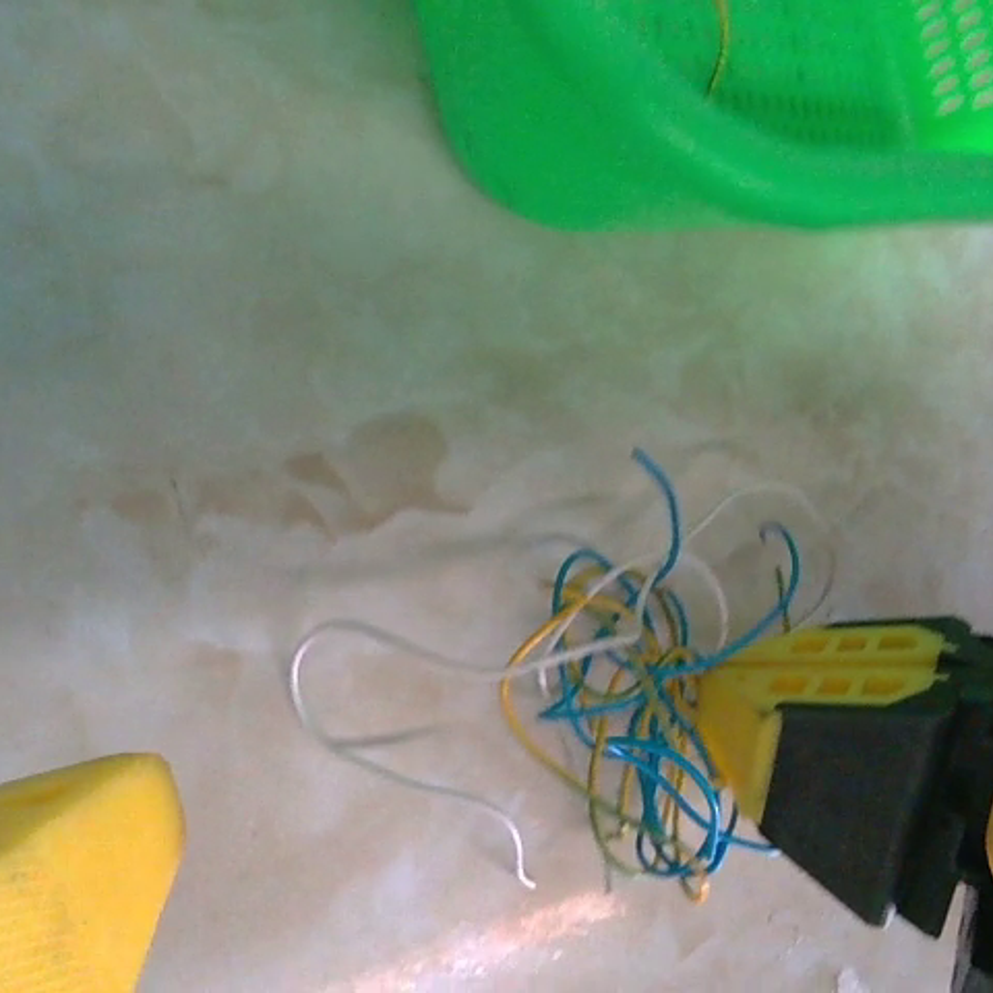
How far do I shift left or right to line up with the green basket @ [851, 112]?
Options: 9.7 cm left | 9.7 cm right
9.7 cm right
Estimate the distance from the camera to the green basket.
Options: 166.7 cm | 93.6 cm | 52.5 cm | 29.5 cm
29.5 cm
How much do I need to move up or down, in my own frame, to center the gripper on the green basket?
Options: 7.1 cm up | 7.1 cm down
7.1 cm up
